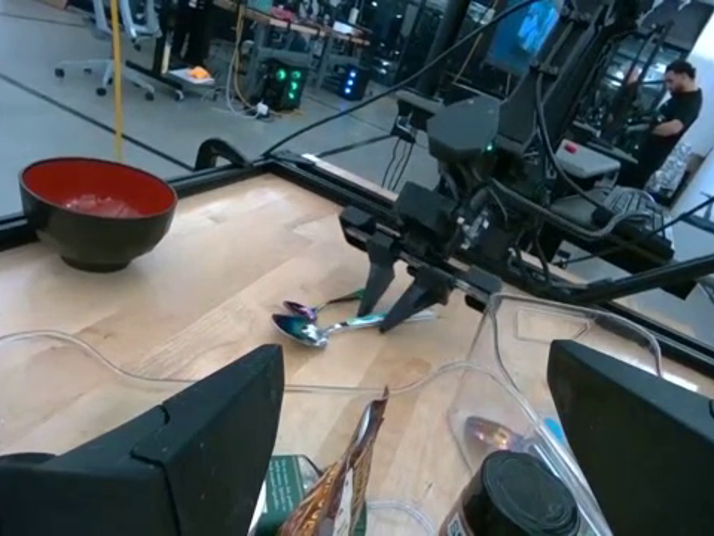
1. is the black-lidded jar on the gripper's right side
yes
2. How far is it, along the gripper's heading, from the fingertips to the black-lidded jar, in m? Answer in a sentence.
Counting only the direction the gripper points, the black-lidded jar is ahead of the jaw tips by 0.054 m.
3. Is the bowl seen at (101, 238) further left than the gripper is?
yes
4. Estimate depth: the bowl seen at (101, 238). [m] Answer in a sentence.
In camera coordinates, the bowl seen at (101, 238) has a depth of 0.362 m.
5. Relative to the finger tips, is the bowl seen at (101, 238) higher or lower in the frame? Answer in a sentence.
The bowl seen at (101, 238) is higher in the frame.
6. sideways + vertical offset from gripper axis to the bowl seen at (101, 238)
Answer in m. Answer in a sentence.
To center the bowl seen at (101, 238) on the tool axis, the gripper moves 0.213 m left and 0.044 m down.
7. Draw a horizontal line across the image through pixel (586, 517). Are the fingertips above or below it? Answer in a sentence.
The fingertips appear above pixel (586, 517) in the image.
